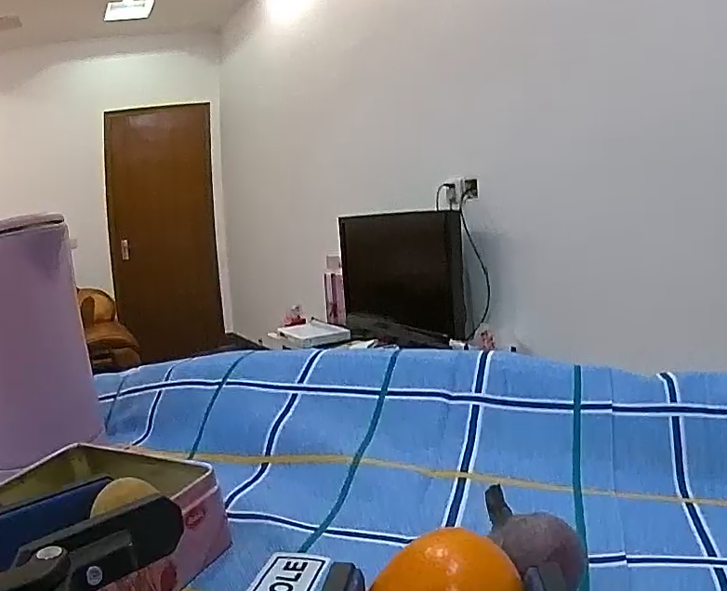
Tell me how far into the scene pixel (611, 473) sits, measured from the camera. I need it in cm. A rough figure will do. The depth is 35 cm.
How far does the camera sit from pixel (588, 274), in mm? I'd say 1564 mm.
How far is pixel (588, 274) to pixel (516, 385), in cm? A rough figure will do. They're about 126 cm apart.
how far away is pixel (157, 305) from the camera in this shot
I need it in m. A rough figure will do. About 4.41 m from the camera.
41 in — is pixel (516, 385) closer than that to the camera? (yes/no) yes
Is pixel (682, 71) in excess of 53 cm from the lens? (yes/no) yes
